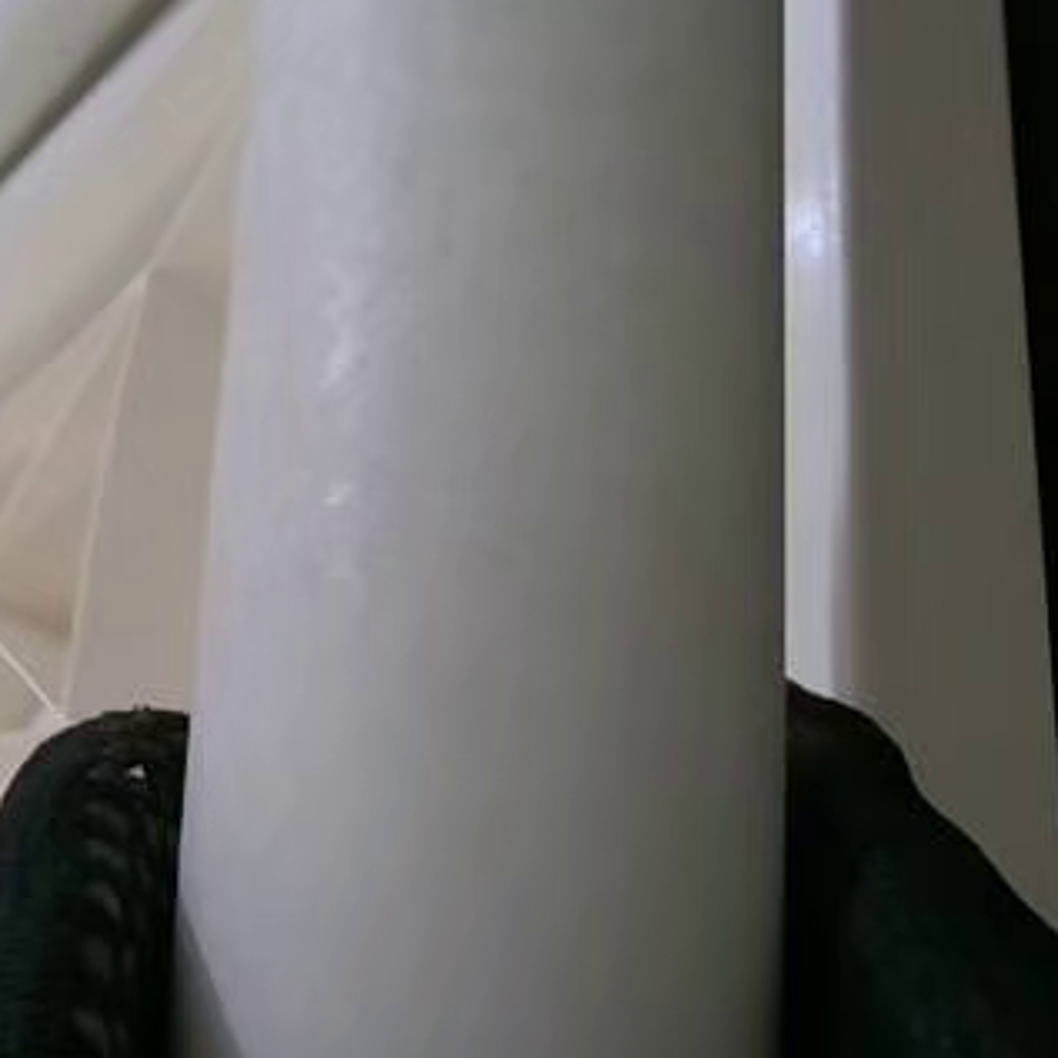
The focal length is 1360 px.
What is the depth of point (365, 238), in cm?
7.1
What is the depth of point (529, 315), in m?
0.07
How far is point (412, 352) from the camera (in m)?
0.07
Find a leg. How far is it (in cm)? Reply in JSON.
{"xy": [505, 709], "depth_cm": 6.5}
